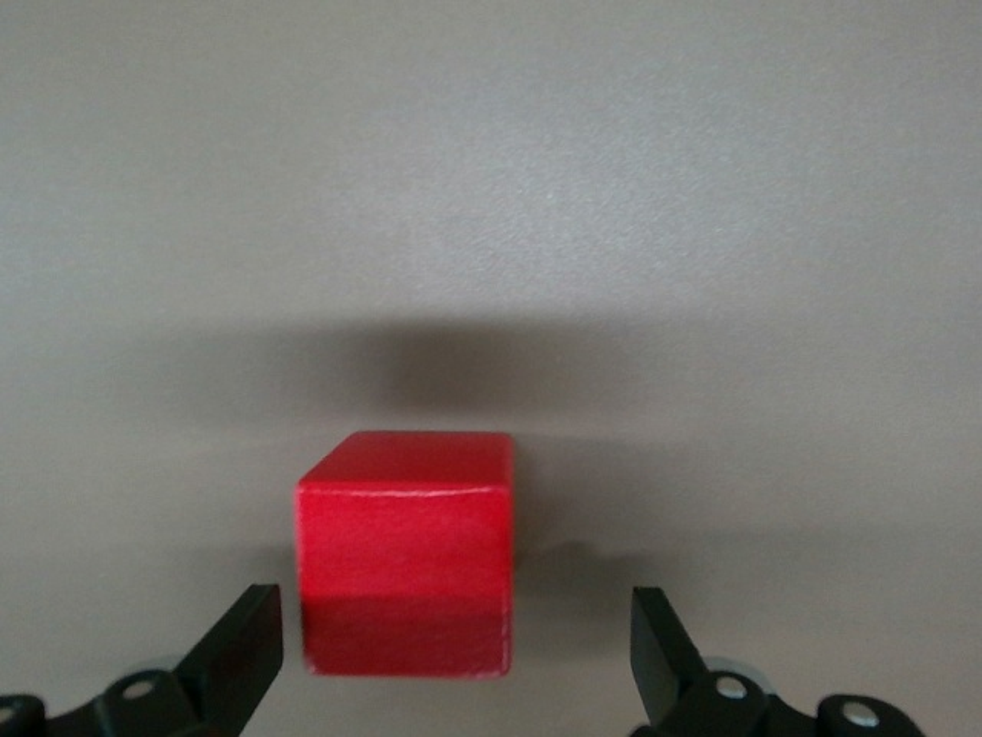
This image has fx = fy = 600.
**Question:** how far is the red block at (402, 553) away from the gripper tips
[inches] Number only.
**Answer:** 1.6

